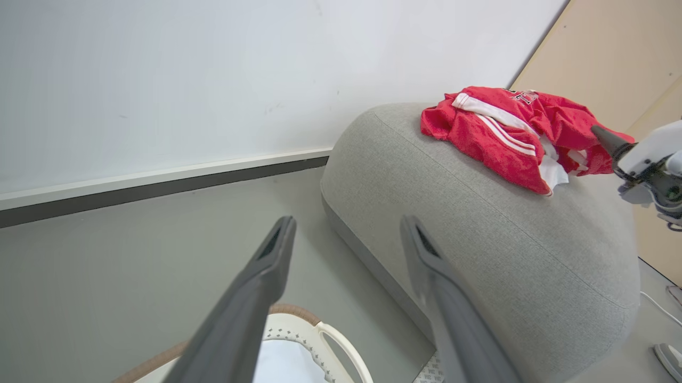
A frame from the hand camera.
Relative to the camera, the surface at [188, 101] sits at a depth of 49.5 centimeters.
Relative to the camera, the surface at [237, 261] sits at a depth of 53.3 centimeters.
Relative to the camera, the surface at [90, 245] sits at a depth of 45.5 centimeters.
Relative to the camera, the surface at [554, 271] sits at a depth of 33.0 centimeters.
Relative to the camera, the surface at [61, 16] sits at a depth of 31.5 centimeters.
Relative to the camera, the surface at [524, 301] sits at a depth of 34.3 centimeters.
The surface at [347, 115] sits 80.7 centimeters from the camera.
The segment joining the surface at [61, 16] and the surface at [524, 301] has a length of 72.9 centimeters.
